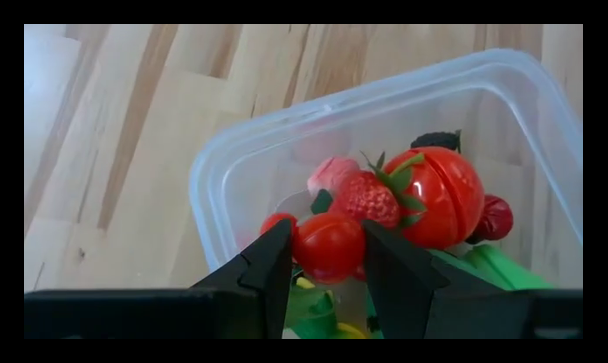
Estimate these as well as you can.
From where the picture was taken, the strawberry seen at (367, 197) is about 0.125 m away.
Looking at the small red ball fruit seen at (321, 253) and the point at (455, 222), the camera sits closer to the small red ball fruit seen at (321, 253).
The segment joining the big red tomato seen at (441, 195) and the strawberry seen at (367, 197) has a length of 0.035 m.
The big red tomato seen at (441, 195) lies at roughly 0.128 m from the camera.
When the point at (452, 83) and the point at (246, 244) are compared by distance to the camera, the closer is the point at (246, 244).
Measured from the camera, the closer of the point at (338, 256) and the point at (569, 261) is the point at (338, 256).
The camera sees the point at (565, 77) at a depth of 0.211 m.
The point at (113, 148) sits 0.178 m from the camera.
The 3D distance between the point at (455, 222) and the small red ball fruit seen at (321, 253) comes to 0.074 m.
